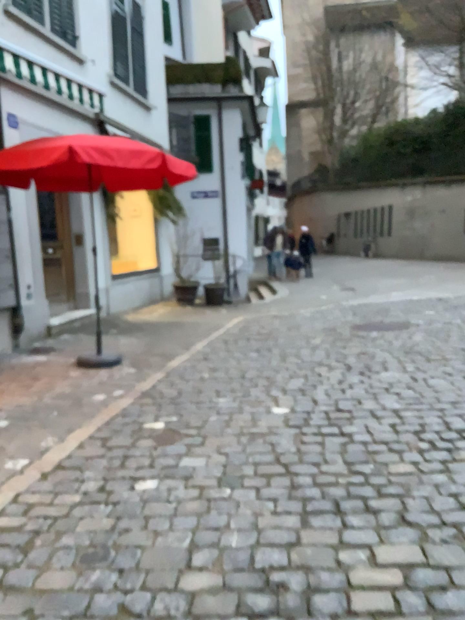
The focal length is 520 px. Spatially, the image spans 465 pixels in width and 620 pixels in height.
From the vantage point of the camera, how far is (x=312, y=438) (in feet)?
10.3

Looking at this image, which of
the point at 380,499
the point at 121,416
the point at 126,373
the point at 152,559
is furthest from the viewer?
the point at 126,373

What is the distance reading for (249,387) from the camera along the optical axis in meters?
4.21

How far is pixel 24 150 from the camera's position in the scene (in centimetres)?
422

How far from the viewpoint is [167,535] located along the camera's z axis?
2.22m

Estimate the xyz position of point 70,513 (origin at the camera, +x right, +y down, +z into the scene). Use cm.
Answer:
(-76, 99, 244)

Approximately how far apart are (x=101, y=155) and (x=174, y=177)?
662 millimetres

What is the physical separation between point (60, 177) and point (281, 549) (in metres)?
3.31

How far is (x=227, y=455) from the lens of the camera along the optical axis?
2977mm

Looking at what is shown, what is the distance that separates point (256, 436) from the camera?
3.23 m

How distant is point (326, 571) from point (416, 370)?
112 inches

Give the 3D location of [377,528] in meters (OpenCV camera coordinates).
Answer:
(0.61, 0.93, 2.16)

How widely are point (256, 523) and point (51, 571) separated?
86cm

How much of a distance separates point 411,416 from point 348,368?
4.15ft

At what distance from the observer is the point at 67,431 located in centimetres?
344

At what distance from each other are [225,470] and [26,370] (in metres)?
2.73

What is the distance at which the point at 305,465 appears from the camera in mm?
2795

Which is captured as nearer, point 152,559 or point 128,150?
point 152,559

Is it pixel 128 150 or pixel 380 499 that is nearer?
pixel 380 499

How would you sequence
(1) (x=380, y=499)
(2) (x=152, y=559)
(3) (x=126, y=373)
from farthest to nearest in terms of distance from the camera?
(3) (x=126, y=373), (1) (x=380, y=499), (2) (x=152, y=559)

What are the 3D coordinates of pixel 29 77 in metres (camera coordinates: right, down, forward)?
(-1.49, -1.66, 3.83)

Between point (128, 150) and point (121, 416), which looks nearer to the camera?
point (121, 416)

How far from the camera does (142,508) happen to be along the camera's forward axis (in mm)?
2447
